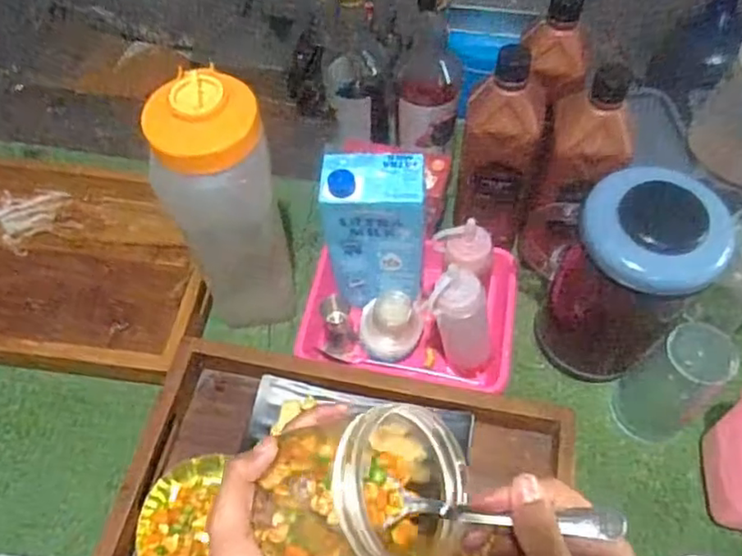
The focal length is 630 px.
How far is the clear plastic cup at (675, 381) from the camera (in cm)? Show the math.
Edge pixels: (623, 431), (727, 334)
True size ≈ 13.5 cm
Apparent size = sqrt((727 - 623)^2 + (431 - 334)^2) = 142 px
Distance from the camera = focal length * true size / apparent size = 630 * 13.5 / 142 = 59.9 cm
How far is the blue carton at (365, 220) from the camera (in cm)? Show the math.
Edge pixels: (361, 153), (361, 307)
True size ≈ 15.5 cm
Apparent size = 307 - 153 = 154 px
Distance from the camera = focal length * true size / apparent size = 630 * 15.5 / 154 = 63.4 cm
